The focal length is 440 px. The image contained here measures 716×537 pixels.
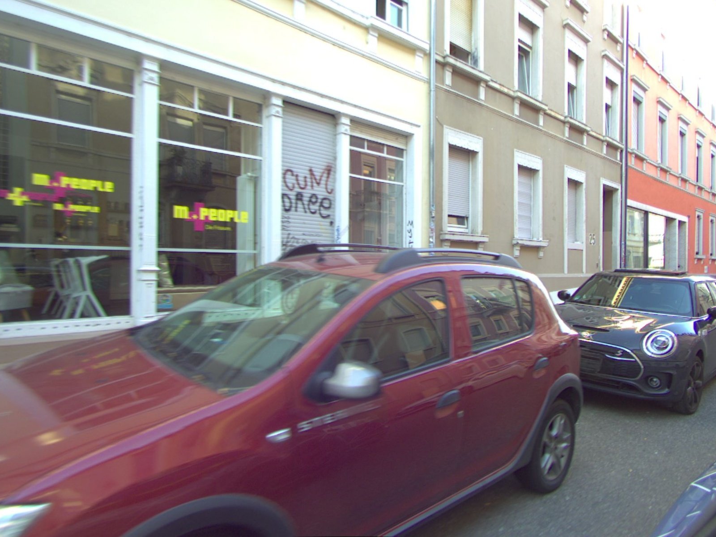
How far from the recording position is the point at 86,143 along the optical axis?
862cm

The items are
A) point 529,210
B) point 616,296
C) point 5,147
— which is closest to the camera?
point 616,296

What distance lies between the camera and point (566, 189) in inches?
463

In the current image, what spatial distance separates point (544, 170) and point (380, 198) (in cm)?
468

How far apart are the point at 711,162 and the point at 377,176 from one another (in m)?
21.8

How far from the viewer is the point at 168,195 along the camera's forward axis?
43.8 feet

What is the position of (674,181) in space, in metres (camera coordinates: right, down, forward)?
(12.62, -3.37, 17.97)

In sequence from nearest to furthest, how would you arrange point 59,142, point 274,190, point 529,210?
point 274,190 → point 59,142 → point 529,210

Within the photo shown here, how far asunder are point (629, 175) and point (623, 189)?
1.89ft

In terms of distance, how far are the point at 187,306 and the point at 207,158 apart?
688 centimetres

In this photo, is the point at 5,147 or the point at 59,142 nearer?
the point at 5,147

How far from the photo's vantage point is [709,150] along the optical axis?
71.5 ft

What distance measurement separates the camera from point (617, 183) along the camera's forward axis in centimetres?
1405

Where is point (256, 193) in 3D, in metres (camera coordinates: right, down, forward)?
(-1.48, -1.04, 6.42)

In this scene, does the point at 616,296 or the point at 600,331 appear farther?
the point at 616,296

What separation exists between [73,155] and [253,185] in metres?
4.74

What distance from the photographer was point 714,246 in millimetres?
22653

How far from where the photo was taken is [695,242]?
20.2 metres

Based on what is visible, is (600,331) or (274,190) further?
(274,190)

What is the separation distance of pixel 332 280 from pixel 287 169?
4.48 m

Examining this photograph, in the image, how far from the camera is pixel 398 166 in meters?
8.32

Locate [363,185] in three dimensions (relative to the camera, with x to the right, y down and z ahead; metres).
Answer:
(0.10, -1.68, 9.32)

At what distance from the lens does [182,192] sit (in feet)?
46.1
